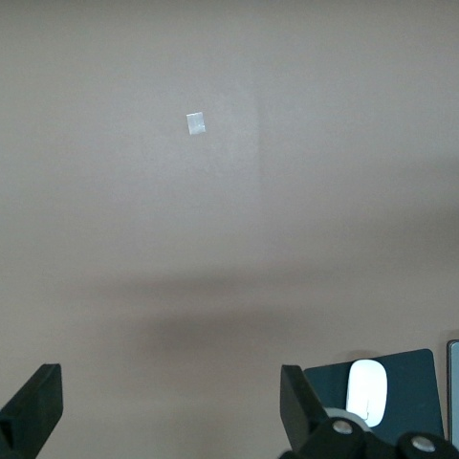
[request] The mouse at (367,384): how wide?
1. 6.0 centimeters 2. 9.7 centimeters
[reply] 1.
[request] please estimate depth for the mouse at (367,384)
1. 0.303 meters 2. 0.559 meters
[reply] 2.
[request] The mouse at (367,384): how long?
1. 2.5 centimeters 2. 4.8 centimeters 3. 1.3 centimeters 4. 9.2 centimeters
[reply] 4.
